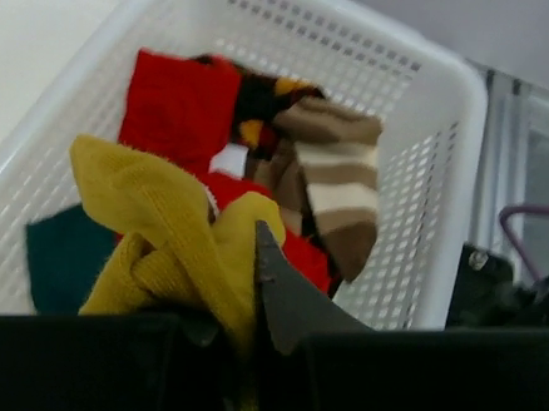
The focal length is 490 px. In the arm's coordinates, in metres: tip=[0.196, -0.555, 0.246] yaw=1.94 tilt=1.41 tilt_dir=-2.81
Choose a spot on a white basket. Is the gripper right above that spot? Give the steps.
White basket: at (207, 0)
Going straight down, the gripper lands at: (195, 359)
Gap right in the image ≈ -0.009 m, ignoring height (the point only appears right of the landing spot because of the viewpoint)
Gap up in the image ≈ 0.261 m
Image right, in the arm's axes = (cos(yaw), sin(yaw)) = (cos(1.94), sin(1.94)) = (-0.361, 0.933)
Image up, in the arm's axes = (-sin(yaw), cos(yaw)) = (-0.933, -0.361)
Move = gap right · image right + gap up · image up = -0.009 · (-0.361, 0.933) + 0.261 · (-0.933, -0.361) = (-0.240, -0.103) m
New position = tip + move = (0.196, -0.555) + (-0.240, -0.103) = (-0.044, -0.658) m
Length of the move = √((-0.240)² + (-0.103)²) = 0.261 m
Lined up (within 0.02 m)? 0.261 ≥ 0.02, so no
